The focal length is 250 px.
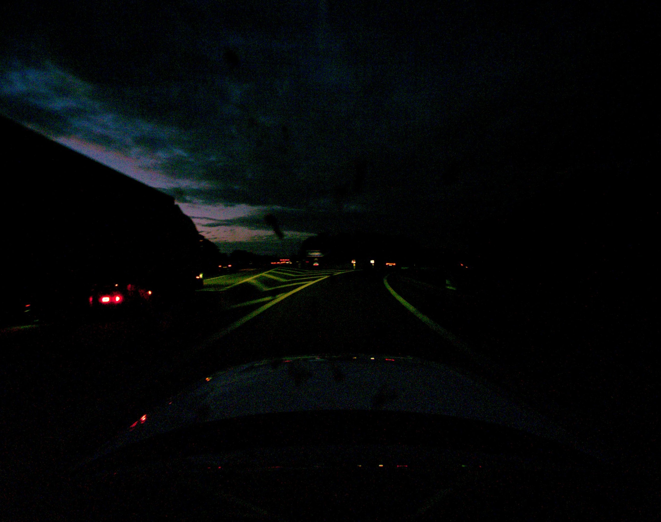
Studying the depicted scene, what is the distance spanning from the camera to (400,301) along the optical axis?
9.06m

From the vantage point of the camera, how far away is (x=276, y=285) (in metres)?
13.8

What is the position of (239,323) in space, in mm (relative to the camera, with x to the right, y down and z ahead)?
(-2244, 1482, 5806)

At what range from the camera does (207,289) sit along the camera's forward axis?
1315cm

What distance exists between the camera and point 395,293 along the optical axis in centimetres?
1143

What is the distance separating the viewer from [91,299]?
5.80 m

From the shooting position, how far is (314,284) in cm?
1465

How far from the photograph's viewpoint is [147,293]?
317 inches

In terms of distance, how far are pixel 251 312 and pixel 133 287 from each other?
3858mm

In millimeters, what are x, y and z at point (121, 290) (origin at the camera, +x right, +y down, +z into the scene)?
(-6082, 867, 7035)

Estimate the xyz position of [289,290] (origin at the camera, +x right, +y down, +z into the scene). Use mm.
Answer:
(-2164, 1441, 11732)

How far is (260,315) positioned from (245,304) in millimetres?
1910

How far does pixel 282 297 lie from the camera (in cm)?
969

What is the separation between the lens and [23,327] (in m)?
5.11
